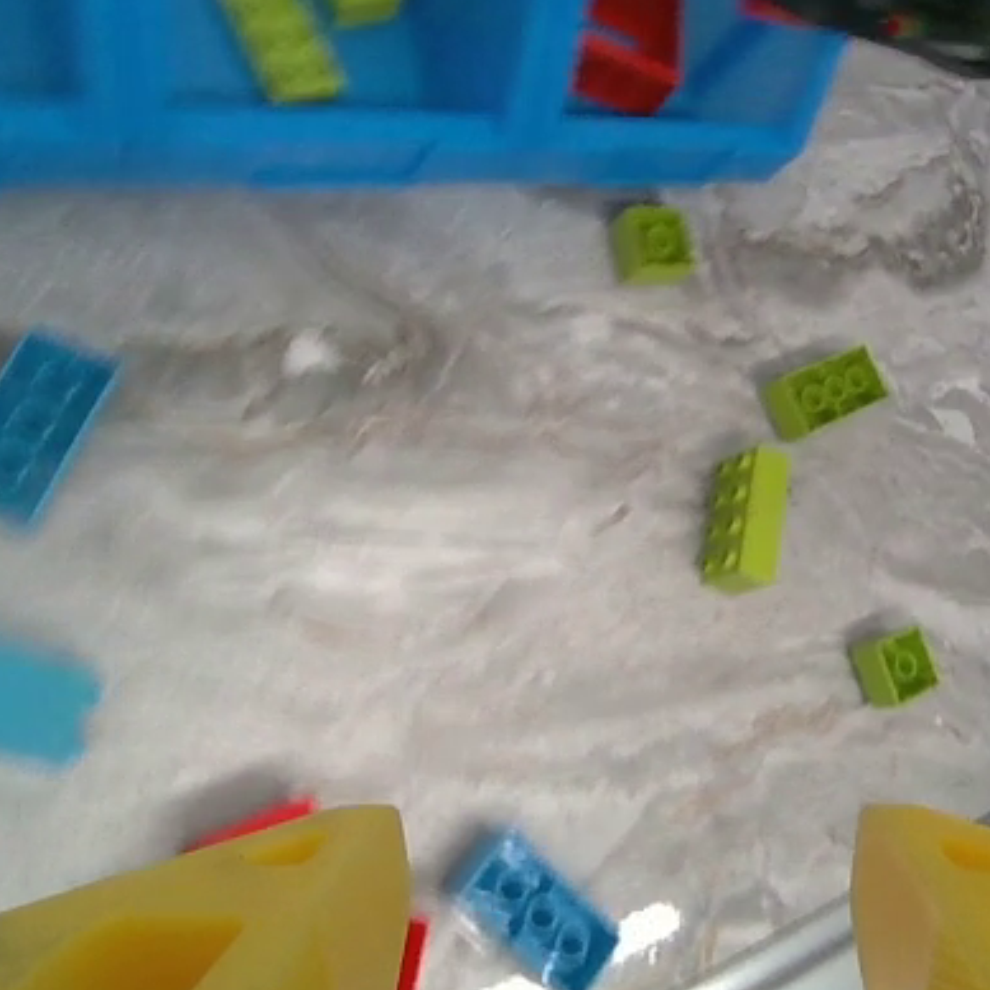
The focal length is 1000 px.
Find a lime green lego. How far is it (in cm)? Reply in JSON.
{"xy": [265, 6], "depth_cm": 41.7}
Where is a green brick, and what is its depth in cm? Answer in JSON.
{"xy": [815, 395], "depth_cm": 50.3}
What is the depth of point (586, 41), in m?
0.470
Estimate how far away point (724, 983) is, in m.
0.420
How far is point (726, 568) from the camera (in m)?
0.446
